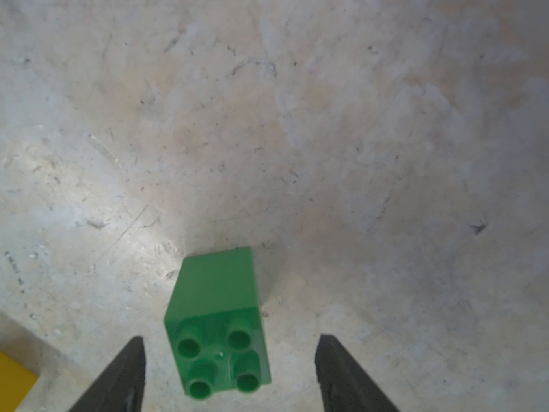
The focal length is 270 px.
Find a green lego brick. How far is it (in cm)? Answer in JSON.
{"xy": [217, 320], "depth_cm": 8.5}
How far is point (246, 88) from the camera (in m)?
0.104
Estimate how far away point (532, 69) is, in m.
0.102
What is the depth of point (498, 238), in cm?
12.1
